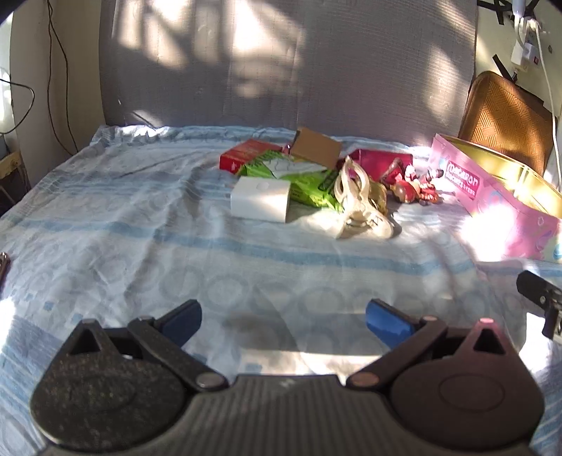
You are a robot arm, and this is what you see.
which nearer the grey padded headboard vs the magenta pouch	the magenta pouch
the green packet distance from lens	27.8 cm
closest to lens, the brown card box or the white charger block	the white charger block
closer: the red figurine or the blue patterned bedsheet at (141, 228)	the blue patterned bedsheet
